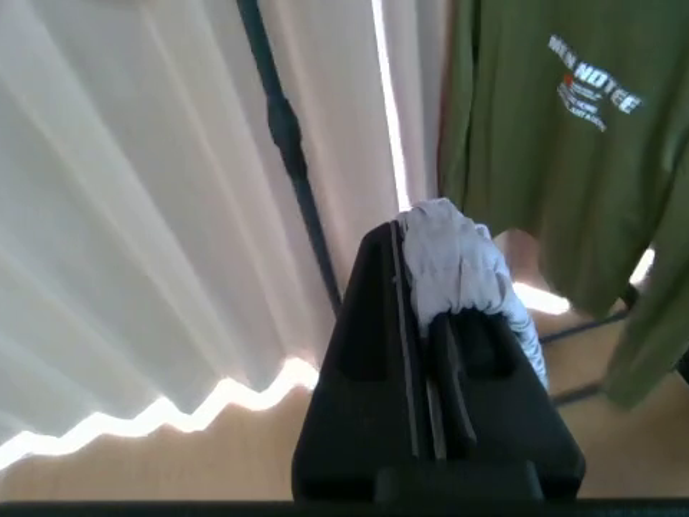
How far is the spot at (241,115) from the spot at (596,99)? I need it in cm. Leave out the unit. 48.6
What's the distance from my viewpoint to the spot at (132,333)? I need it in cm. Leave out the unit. 103.4
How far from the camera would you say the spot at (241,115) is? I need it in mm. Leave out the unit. 705
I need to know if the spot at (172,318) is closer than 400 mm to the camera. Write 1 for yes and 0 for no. 0
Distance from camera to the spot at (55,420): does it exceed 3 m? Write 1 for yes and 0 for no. 0
